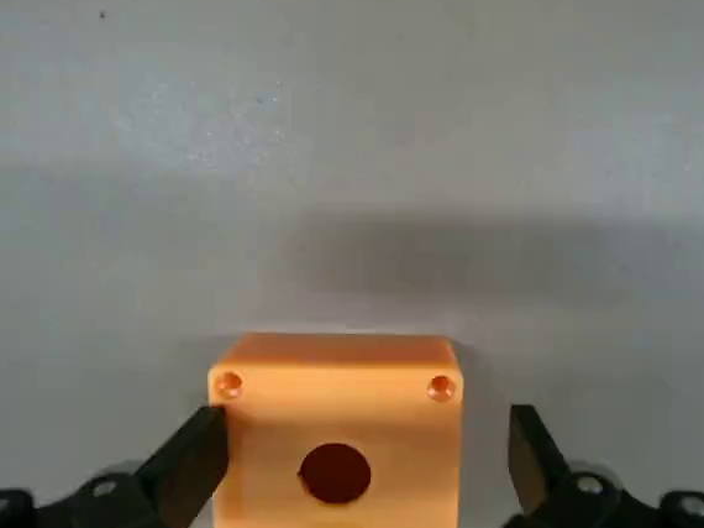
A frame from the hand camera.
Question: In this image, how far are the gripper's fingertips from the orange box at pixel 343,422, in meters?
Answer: Approximately 0.014 m.

